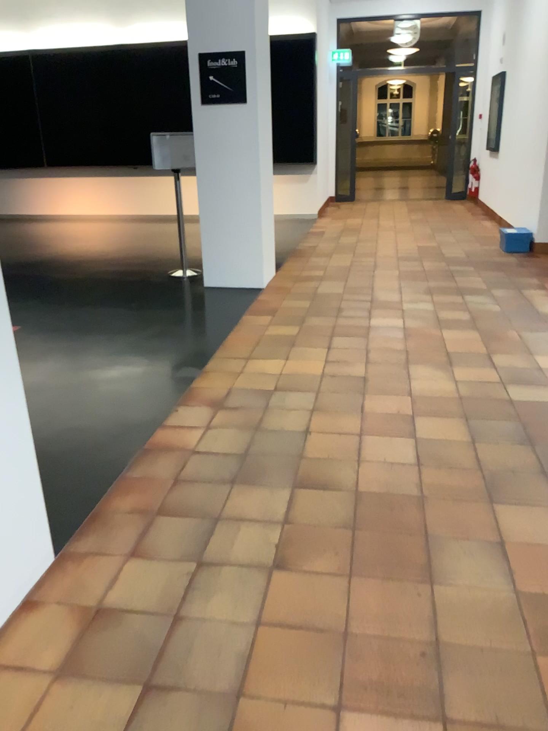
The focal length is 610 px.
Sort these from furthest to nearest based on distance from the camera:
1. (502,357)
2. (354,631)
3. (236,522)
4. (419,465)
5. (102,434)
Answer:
(502,357)
(102,434)
(419,465)
(236,522)
(354,631)

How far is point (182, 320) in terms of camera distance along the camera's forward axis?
15.6 feet

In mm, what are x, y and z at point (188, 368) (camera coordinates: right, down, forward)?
(-520, 67, 3750)

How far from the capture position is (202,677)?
1.60 metres

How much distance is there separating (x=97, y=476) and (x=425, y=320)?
2843mm

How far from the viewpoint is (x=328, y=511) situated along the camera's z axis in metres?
2.30

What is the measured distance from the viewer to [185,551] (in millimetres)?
2096

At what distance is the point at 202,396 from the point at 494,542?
1736 mm

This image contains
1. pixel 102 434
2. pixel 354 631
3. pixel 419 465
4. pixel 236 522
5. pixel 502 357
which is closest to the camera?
pixel 354 631

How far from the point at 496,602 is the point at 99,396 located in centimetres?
230

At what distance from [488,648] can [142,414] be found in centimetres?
201

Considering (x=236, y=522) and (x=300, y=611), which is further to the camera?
(x=236, y=522)

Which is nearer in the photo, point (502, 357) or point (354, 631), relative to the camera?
point (354, 631)

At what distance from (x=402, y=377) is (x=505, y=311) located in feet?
5.42

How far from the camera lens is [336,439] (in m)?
2.84

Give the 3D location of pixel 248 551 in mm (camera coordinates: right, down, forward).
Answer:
(-84, 664, 2090)

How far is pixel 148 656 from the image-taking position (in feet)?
5.46

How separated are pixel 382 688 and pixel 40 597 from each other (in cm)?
106

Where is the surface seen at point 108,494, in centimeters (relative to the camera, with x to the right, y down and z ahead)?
(-66, 55, 245)

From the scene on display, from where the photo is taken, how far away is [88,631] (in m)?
1.75

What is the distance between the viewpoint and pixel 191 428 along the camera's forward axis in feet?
9.79

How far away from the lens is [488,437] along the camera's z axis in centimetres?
283
